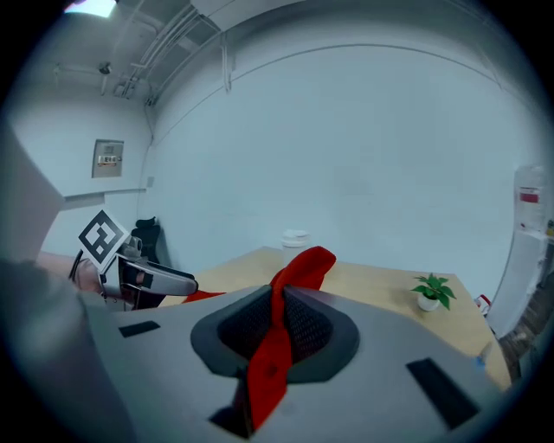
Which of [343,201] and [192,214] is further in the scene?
[192,214]

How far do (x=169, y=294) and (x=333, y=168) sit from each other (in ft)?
2.484

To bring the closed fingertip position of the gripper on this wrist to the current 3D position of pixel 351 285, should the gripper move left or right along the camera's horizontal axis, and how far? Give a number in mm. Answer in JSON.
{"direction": "right", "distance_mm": 254}

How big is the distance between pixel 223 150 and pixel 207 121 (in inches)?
15.72

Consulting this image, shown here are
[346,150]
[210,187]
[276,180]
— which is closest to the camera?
[346,150]

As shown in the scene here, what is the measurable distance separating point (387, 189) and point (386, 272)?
0.400m

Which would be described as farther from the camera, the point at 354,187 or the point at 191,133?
the point at 191,133

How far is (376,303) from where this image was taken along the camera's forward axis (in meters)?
0.281

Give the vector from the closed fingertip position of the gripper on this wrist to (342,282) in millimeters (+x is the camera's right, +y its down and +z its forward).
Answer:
(230, 162, 299)

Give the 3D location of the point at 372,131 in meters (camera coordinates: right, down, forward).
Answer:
(0.486, -0.459, 0.511)

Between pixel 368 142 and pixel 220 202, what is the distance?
1.042m

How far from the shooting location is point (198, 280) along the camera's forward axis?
458 mm

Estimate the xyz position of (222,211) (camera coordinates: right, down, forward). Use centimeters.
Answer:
(-44.1, -7.3, 97.6)

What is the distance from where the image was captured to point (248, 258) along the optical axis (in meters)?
0.685

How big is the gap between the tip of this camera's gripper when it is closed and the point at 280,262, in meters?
0.526

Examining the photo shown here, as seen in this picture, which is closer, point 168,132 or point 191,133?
point 191,133

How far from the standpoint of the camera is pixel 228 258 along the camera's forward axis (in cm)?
104.0

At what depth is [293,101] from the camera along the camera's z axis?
629mm

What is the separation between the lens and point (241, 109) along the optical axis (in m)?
0.762

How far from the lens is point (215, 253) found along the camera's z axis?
1096mm

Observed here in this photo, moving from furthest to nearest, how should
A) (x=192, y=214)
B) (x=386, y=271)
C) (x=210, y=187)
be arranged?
1. (x=192, y=214)
2. (x=210, y=187)
3. (x=386, y=271)

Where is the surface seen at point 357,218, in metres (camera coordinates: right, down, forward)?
(0.414, -0.013, 0.621)

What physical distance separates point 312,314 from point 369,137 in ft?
2.634

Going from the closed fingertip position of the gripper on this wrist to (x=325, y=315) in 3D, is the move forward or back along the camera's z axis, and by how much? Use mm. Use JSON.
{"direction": "back", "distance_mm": 49}

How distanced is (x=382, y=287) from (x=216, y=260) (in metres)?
1.200

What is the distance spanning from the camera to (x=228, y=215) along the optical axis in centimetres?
95.3

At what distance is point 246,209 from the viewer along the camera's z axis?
0.879m
